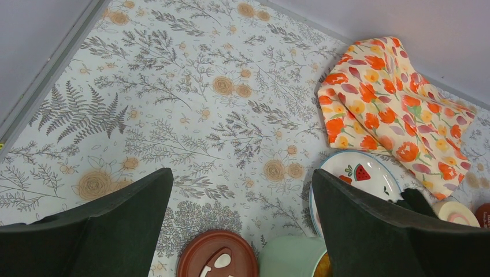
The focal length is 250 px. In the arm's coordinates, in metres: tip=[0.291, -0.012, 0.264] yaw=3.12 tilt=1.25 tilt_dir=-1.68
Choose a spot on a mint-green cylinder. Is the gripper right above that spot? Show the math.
Mint-green cylinder: at (291, 254)
Going straight down, the gripper lands at: (197, 210)
Error right in the picture ≈ 0.108 m
Error up in the picture ≈ -0.058 m
Picture right, in the arm's axes = (cos(yaw), sin(yaw)) = (cos(3.12), sin(3.12)) = (-1.000, 0.022)
Picture up, in the arm's axes = (-sin(yaw), cos(yaw)) = (-0.022, -1.000)
Move = error right × picture right + error up × picture up = 0.108 × (-1.000, 0.022) + (-0.058) × (-0.022, -1.000) = (-0.107, 0.060) m
Goal = tip + move = (0.291, -0.012) + (-0.107, 0.060) = (0.184, 0.048) m
Distance to move = √((-0.107)² + 0.060²) = 0.123 m
Lined up (within 0.02 m)? 0.123 ≥ 0.02, so no
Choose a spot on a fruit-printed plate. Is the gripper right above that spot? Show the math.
Fruit-printed plate: at (351, 164)
Going straight down, the gripper lands at: (197, 210)
Error right in the picture ≈ 0.286 m
Error up in the picture ≈ 0.093 m
Picture right, in the arm's axes = (cos(yaw), sin(yaw)) = (cos(3.12), sin(3.12)) = (-1.000, 0.022)
Picture up, in the arm's axes = (-sin(yaw), cos(yaw)) = (-0.022, -1.000)
Move = error right × picture right + error up × picture up = 0.286 × (-1.000, 0.022) + 0.093 × (-0.022, -1.000) = (-0.288, -0.087) m
Goal = tip + move = (0.291, -0.012) + (-0.288, -0.087) = (0.003, -0.099) m
Distance to move = √((-0.288)² + (-0.087)²) = 0.301 m
Lined up (within 0.02 m)? 0.301 ≥ 0.02, so no
